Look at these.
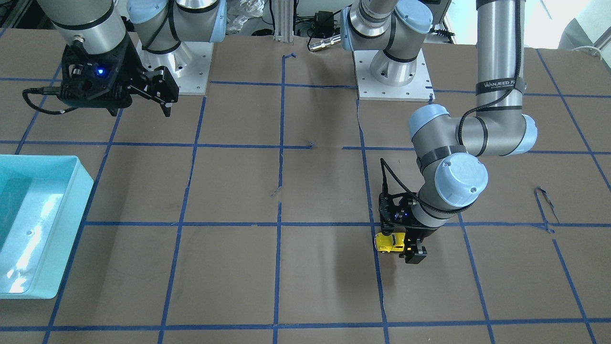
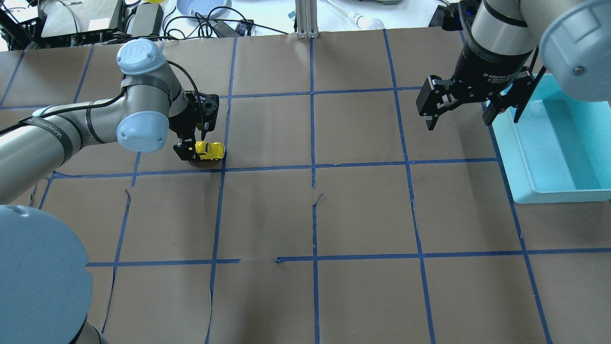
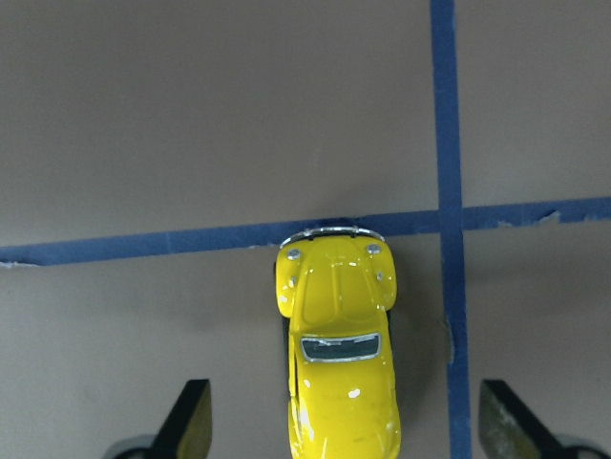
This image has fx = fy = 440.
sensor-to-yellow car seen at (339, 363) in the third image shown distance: 16.2 centimeters
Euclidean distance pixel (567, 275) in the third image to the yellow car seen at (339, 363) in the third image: 11.2 centimeters
